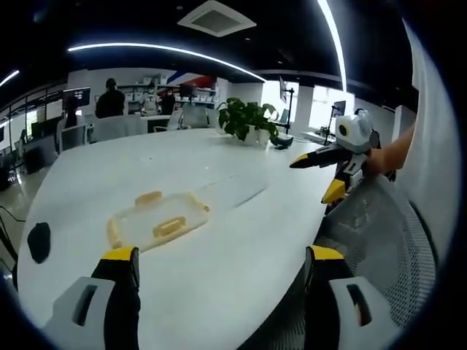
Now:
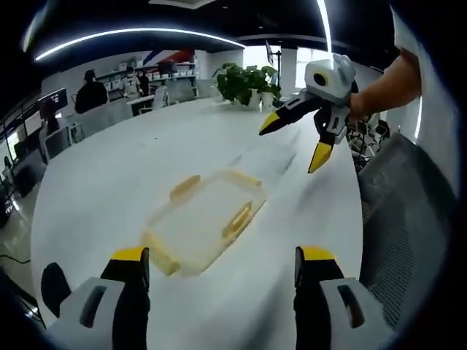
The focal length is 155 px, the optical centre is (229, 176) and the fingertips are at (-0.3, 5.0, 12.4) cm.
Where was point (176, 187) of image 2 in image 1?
[140, 197]
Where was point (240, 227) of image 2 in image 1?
[171, 234]
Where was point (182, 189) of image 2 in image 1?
[145, 199]
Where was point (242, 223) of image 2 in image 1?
[173, 231]
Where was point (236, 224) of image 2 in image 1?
[165, 230]
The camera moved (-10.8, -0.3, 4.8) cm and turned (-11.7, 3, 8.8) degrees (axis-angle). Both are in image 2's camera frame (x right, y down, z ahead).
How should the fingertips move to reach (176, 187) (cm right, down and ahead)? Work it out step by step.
Same point in image 1: (140, 197)
Lens distortion: too large to triangulate
Estimated depth ≈ 21.8 cm
Right of the camera ≈ -7.7 cm
Down from the camera ≈ 1.6 cm
Offset = (right, down, depth) - fingertips = (-7.7, 1.6, 21.8) - (-0.3, 5.0, 12.4) = (-7.4, -3.4, 9.4) cm
Between the fingers? no
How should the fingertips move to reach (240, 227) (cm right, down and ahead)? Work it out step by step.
Same point in image 1: (171, 234)
Lens distortion: too large to triangulate
Estimated depth ≈ 18.8 cm
Right of the camera ≈ 1.4 cm
Down from the camera ≈ 6.5 cm
Offset = (right, down, depth) - fingertips = (1.4, 6.5, 18.8) - (-0.3, 5.0, 12.4) = (1.7, 1.5, 6.4) cm
Between the fingers? no
